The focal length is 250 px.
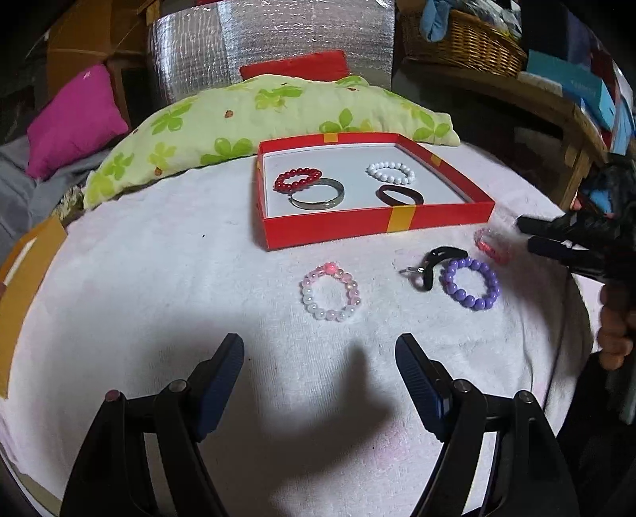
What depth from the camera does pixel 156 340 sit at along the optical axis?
0.152 m

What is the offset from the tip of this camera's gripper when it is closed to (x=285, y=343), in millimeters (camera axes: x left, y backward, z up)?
(21, -25, -12)

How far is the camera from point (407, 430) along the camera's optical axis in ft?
0.375

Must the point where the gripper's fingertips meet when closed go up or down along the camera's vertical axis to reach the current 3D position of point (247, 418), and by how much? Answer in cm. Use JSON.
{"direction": "down", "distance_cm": 5.2}

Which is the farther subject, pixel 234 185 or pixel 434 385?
pixel 234 185

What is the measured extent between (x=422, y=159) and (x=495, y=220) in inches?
6.66

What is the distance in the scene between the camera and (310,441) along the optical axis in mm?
114

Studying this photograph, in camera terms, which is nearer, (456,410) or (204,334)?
(456,410)

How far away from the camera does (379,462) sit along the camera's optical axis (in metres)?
0.103

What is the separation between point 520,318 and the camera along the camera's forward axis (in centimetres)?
15.2

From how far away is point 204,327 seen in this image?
0.533ft

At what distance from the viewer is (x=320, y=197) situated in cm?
26.8

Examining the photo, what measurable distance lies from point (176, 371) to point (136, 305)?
3.37 inches

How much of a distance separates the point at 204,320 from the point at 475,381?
19.8cm

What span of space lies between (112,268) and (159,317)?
0.123m

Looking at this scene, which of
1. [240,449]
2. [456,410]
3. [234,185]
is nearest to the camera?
[456,410]

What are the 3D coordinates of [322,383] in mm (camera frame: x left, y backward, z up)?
(-3, -137, -67)

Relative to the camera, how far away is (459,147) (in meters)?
0.499

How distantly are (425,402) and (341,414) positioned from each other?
6.5 centimetres

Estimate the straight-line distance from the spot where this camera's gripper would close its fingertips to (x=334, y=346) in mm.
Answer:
29

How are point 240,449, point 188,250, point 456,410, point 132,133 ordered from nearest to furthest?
point 456,410 → point 240,449 → point 188,250 → point 132,133

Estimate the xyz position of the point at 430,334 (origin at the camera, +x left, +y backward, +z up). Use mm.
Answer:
(-78, -154, -43)

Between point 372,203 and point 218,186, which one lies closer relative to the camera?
point 372,203

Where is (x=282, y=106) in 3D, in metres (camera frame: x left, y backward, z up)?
(0.068, -0.381, 0.315)

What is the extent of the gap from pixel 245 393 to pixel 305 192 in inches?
8.84

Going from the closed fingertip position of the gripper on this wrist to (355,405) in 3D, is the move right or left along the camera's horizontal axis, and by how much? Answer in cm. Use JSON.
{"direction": "right", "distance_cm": 2.2}

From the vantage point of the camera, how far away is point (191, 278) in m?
0.195
